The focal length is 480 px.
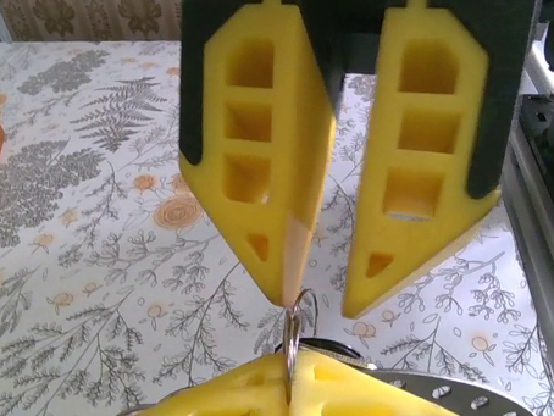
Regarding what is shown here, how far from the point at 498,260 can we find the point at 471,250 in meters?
0.018

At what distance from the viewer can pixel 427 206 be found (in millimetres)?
98

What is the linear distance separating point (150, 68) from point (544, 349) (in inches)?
20.35

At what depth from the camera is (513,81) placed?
0.083 meters

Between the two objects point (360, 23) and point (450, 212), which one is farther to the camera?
point (360, 23)

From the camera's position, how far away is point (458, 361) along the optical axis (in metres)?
0.270

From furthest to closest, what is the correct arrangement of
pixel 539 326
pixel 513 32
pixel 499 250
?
pixel 499 250
pixel 539 326
pixel 513 32

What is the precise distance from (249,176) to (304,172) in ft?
0.041

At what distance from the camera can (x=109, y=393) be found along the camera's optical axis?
27.1cm

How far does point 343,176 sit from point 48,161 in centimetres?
28.0

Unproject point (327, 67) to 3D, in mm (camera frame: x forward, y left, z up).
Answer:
(122, -13, 36)

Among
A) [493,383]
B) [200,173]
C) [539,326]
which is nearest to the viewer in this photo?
[200,173]

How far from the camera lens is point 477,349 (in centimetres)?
27.4

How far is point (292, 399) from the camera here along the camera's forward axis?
73mm

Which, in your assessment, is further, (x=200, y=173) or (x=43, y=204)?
(x=43, y=204)

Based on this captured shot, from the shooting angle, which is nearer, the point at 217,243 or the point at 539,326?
the point at 539,326

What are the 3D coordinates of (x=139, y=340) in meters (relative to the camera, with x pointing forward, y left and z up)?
(0.295, 0.085, -0.082)

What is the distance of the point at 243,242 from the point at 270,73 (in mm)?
37

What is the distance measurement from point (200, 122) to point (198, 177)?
12 mm

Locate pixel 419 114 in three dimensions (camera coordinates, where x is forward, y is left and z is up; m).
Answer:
(0.088, -0.027, 0.018)

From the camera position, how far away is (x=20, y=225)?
387 millimetres

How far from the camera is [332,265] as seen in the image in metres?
0.331

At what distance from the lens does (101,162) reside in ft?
1.462
